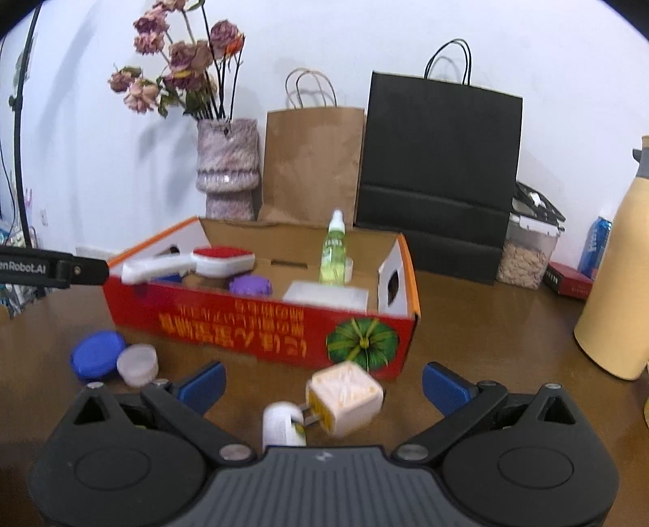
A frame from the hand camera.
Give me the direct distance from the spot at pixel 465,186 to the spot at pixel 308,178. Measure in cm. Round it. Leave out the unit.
28
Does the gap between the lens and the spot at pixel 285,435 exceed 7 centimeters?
Yes.
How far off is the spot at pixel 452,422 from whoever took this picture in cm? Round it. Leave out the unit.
7
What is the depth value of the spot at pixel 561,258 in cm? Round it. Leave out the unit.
51
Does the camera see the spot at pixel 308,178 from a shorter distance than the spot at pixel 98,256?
Yes.
